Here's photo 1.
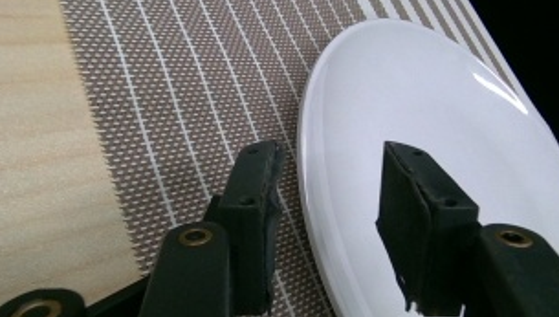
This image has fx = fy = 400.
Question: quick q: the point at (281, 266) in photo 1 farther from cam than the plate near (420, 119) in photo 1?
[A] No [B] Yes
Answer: A

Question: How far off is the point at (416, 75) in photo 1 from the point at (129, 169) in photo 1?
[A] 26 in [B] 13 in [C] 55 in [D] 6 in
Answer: D

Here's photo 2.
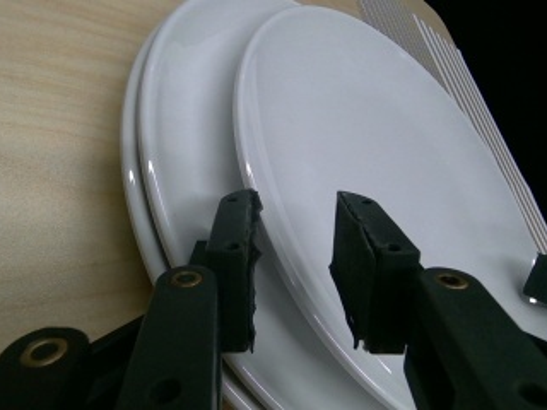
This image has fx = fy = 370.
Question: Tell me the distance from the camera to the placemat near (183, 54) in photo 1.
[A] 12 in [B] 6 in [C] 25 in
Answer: B

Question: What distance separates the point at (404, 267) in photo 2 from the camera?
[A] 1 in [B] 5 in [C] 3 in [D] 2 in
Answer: C

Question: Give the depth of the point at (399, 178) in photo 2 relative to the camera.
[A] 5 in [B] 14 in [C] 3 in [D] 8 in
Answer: D

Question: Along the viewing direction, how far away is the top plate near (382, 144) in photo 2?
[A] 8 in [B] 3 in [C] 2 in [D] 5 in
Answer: A

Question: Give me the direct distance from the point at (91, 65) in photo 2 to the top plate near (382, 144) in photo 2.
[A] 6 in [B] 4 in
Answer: A

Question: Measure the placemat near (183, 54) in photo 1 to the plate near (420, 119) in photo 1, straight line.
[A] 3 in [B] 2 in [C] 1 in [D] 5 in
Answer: D

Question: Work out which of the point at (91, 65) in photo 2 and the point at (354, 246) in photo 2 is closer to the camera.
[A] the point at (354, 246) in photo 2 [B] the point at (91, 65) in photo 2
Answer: A

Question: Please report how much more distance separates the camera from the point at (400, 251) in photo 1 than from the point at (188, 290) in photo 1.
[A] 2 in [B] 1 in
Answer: B

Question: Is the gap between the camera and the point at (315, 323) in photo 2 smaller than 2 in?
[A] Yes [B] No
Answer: B

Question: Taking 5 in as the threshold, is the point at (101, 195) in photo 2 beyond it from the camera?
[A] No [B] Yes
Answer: A

